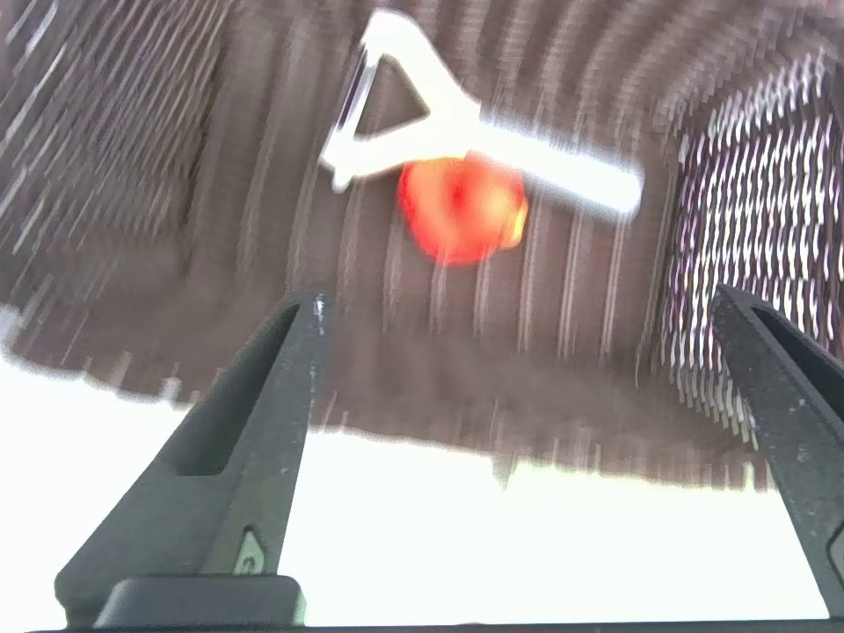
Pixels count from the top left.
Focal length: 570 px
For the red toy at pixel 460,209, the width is 6.3 centimetres.
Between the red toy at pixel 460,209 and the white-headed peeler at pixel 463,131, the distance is 3.8 centimetres.
